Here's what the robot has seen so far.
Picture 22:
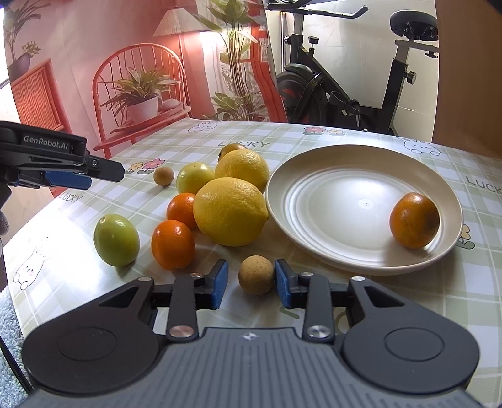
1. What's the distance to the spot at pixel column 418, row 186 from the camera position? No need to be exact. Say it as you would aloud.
Twenty-one centimetres
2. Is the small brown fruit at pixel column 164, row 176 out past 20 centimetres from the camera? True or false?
True
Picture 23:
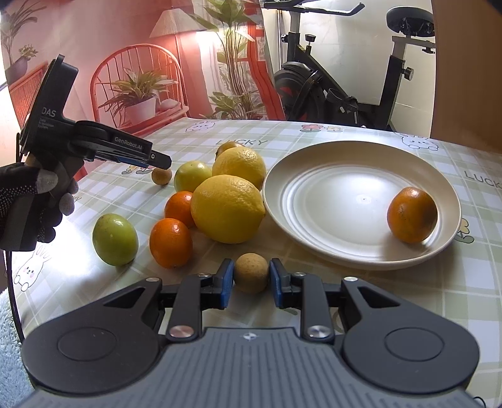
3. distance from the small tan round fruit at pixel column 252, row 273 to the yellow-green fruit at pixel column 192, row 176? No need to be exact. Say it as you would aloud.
Fifteen centimetres
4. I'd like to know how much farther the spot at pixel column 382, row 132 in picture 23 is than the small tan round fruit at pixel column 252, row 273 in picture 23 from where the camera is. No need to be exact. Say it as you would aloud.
Twenty-five centimetres
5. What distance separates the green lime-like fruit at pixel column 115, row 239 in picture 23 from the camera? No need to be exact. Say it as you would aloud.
Eighteen centimetres
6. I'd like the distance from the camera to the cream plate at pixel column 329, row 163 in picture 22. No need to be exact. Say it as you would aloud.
Twenty-seven centimetres
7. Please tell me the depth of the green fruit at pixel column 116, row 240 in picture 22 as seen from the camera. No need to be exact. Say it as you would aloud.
Eighteen centimetres
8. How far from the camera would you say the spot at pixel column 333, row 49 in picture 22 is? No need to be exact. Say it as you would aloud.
One hundred eleven centimetres
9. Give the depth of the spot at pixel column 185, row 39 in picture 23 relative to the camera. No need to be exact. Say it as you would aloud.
Eighty centimetres
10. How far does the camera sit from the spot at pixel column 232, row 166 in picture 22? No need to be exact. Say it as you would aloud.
Twenty-two centimetres
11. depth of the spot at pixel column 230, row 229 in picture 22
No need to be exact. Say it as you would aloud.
Eighteen centimetres
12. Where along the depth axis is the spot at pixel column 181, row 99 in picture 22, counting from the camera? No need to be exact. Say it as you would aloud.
Ninety-three centimetres
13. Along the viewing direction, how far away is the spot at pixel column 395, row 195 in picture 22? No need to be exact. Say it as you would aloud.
Twenty-one centimetres
